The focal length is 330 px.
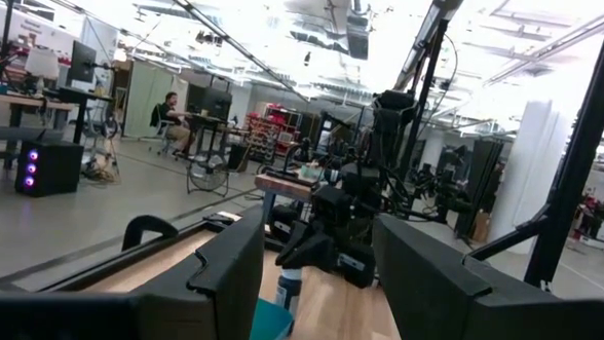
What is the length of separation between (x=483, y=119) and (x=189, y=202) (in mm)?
4163

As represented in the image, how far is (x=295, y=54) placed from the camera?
520.0 cm

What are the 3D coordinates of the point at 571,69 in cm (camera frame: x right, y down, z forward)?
(310.6, -116.0, 386.4)

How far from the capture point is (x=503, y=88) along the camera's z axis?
4598 millimetres

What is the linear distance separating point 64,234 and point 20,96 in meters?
1.286

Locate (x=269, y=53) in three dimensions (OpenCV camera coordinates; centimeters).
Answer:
(-51.3, -183.4, 525.1)

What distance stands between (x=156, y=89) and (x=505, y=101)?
5258 millimetres

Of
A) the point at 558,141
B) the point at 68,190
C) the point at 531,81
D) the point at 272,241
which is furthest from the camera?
the point at 531,81

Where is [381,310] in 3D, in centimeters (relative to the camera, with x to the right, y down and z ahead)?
(14.7, 26.1, 61.7)

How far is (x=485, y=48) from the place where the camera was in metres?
4.298

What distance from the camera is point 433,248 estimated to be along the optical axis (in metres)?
0.080

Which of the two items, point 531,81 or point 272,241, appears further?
point 531,81

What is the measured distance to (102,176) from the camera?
12.708 ft

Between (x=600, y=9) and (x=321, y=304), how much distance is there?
182.04 inches

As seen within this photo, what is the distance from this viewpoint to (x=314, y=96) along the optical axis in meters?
5.382

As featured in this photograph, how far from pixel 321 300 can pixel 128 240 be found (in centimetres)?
39.0

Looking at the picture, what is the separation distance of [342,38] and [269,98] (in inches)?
58.85

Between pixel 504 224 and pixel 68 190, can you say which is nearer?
pixel 68 190

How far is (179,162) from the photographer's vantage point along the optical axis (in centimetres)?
544.6

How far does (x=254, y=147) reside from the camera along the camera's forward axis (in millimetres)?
5449

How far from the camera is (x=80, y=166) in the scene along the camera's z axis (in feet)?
10.893

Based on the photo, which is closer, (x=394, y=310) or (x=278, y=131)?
(x=394, y=310)

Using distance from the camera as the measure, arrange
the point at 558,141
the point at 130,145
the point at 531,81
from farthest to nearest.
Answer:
1. the point at 130,145
2. the point at 531,81
3. the point at 558,141
